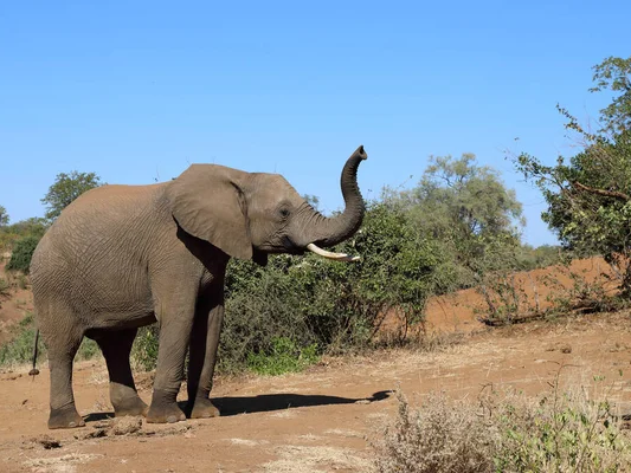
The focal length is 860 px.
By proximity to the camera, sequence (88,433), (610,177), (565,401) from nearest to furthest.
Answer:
1. (565,401)
2. (88,433)
3. (610,177)

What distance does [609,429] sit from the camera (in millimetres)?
5647

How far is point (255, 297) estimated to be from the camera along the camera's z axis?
1422 centimetres

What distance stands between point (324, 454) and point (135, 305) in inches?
131

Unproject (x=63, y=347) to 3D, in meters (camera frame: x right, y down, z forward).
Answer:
(-2.86, 1.25, 9.74)

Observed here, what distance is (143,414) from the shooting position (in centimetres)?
1041

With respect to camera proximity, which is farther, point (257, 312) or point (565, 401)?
point (257, 312)

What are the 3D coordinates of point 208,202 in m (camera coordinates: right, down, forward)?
(-1.17, -0.37, 9.42)

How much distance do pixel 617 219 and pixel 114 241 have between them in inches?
356

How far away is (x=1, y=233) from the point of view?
55.7m

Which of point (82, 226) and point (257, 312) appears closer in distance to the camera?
point (82, 226)

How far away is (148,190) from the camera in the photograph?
9.92 m

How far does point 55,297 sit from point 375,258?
6094mm

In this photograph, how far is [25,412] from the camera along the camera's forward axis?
1210 centimetres

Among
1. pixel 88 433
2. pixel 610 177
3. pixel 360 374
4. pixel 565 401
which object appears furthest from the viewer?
pixel 610 177

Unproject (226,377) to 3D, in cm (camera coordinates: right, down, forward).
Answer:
(-142, 226, 1375)

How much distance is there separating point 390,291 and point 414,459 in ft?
27.2

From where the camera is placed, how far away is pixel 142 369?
601 inches

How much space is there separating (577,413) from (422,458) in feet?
3.63

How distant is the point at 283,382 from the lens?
12842 mm

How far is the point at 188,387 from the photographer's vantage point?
9886 millimetres

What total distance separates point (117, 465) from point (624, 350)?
337 inches

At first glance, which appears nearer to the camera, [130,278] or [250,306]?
[130,278]
